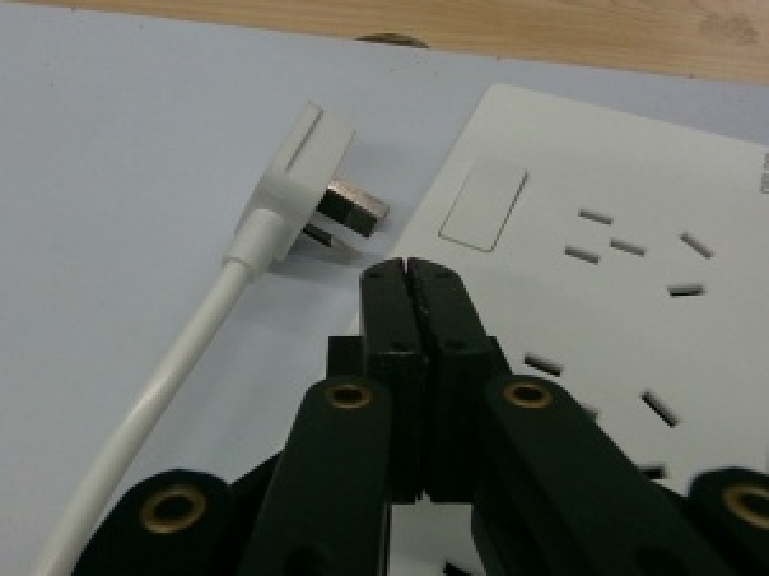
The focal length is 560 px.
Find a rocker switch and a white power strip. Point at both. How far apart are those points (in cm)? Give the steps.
Rocker switch: at (482, 202), depth ~ 14.3 cm
White power strip: at (635, 281), depth ~ 12.6 cm
Offset across the image ~ 3.7 cm
Depth offset = 14.3 - 12.6 = 1.7 cm
Straight-line distance = sqrt(offset across the image**2 + depth offset**2) = sqrt(3.7**2 + 1.7**2) = 4.1 cm
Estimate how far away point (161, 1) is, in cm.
30.7
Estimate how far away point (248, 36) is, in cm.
24.1
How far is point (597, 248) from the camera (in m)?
0.132
